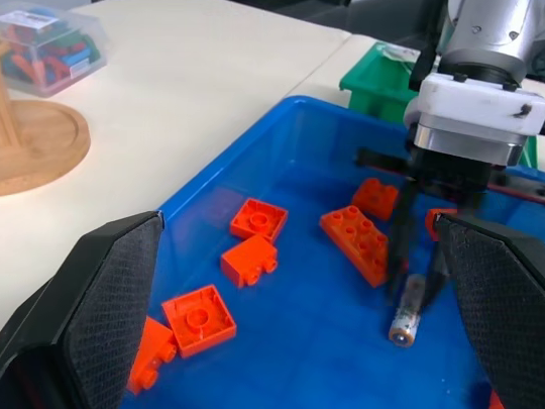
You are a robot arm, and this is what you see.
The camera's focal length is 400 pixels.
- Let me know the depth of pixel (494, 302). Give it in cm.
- 8 centimetres.
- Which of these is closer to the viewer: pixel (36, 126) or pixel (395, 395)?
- Pixel (395, 395).
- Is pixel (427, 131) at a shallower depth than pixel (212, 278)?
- Yes.
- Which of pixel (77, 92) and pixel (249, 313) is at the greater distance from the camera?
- Pixel (77, 92).
